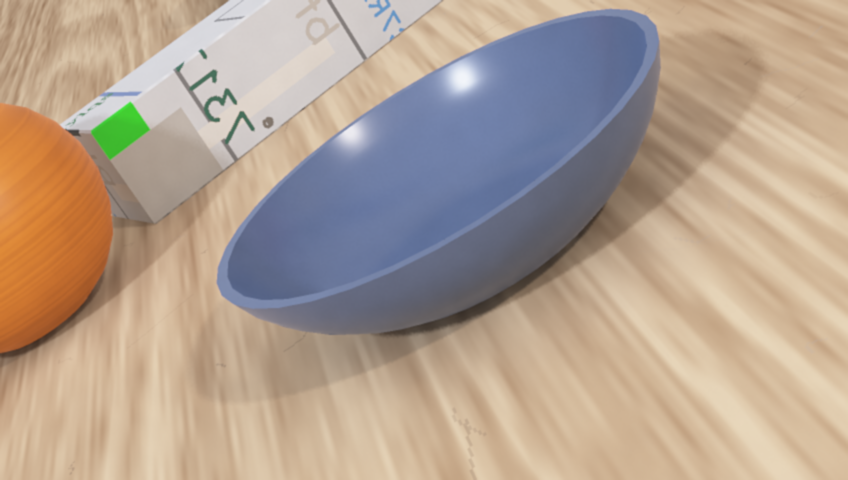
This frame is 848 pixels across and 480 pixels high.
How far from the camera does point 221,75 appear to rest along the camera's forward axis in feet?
1.896

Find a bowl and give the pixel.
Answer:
(452, 181)

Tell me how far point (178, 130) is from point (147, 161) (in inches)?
0.61

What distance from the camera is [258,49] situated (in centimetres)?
58.4

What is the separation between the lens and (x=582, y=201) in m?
0.344

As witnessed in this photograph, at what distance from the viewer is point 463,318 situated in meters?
0.369

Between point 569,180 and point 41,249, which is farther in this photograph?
point 41,249

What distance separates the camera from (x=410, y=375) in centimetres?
35.8

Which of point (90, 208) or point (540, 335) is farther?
point (90, 208)

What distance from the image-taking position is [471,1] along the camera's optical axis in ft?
1.960

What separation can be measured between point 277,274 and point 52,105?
1.670ft

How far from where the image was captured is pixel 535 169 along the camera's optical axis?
1.347 feet

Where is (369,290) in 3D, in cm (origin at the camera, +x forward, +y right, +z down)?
(33.8, -1.1, 1.0)

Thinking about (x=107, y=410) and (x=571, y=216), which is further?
(x=107, y=410)

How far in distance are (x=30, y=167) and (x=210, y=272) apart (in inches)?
2.50

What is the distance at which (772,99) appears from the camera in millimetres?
380

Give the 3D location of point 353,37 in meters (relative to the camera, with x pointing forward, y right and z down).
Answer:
(0.602, -0.026, -0.074)
